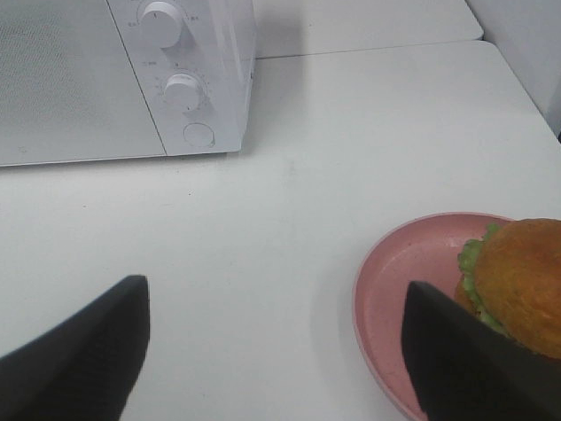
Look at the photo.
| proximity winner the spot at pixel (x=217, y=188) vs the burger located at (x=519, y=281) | burger located at (x=519, y=281) |
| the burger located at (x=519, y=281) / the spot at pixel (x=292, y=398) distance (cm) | 19 |
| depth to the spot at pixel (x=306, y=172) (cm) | 51 |
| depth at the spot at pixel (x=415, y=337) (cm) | 11 |
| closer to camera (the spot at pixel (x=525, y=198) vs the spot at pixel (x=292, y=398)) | spot at pixel (x=292, y=398) |
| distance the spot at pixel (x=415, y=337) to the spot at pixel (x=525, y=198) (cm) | 41 |
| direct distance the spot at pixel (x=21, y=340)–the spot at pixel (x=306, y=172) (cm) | 33 |
